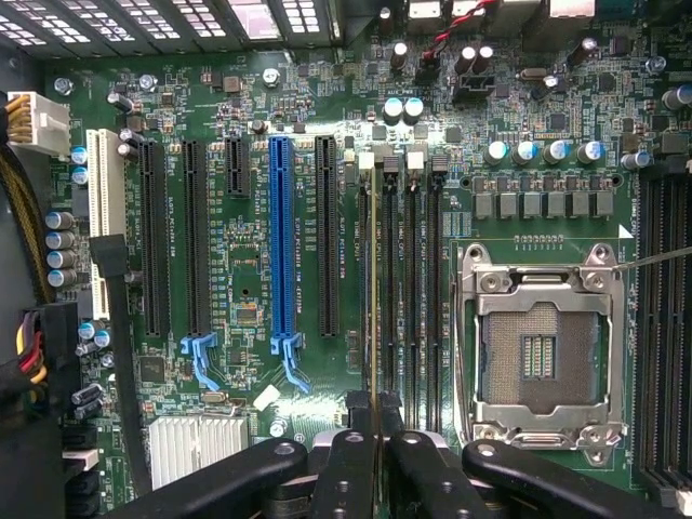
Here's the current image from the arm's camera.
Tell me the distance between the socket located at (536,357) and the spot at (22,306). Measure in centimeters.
23.9
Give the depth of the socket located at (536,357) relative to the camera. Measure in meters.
0.192
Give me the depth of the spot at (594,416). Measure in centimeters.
19.0
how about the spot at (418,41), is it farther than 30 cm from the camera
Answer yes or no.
no
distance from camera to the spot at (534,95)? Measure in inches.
7.4
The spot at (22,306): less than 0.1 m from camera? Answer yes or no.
no
